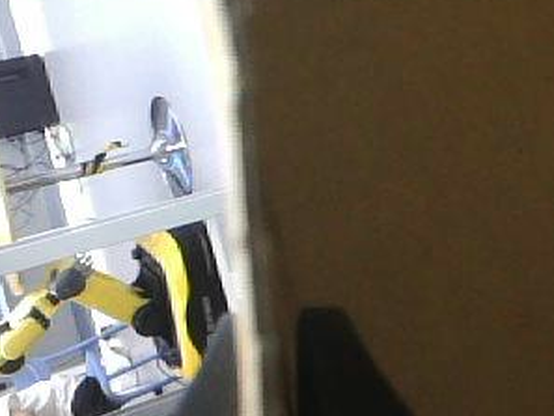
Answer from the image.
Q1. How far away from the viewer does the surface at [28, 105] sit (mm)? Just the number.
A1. 4916

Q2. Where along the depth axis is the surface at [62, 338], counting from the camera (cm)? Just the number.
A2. 418.7

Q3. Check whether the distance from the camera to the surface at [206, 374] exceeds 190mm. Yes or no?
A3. no

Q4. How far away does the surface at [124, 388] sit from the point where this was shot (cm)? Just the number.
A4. 361.2

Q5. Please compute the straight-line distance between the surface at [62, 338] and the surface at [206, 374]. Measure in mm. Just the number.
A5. 4234

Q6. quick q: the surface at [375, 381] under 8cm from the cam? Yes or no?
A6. no

